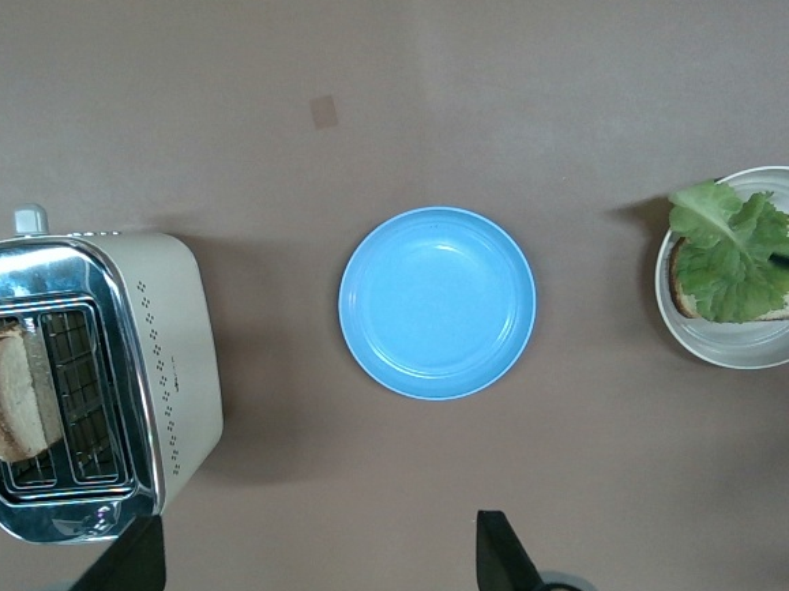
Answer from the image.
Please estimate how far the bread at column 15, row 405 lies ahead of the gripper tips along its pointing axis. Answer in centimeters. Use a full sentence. The axial distance from the jaws to the bread at column 15, row 405 is 21.4cm.
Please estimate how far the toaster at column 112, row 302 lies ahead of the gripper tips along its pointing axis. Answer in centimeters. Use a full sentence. The approach-axis offset between the TCP and the toaster is 23.2cm.
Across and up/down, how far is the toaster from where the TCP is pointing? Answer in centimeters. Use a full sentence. In the wrist camera view, aligning the jaws with the toaster takes a move of 17.2cm left and 5.7cm up.
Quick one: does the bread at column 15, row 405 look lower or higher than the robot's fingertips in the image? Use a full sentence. The bread at column 15, row 405 is higher in the image.
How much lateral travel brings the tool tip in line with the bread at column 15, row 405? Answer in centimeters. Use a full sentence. Compared with the fingertips, the bread at column 15, row 405 sits off to the side by 23.7cm left.
